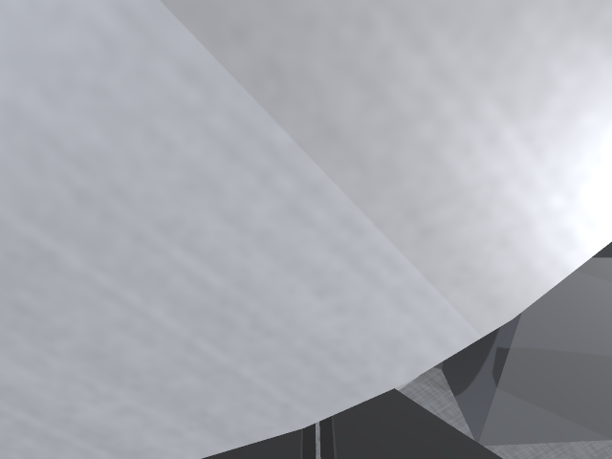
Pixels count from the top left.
depth of the surface at (522, 454)	21 cm.
the block at pixel (543, 366) depth (from camera)	13 cm.
the surface at (527, 328) distance from lens	12 cm.
the surface at (463, 125)/the surface at (491, 434) closer to camera	The surface at (463, 125).
the surface at (454, 316) distance from lens	2 cm.
more distant: the surface at (429, 383) or the surface at (496, 19)	The surface at (429, 383).
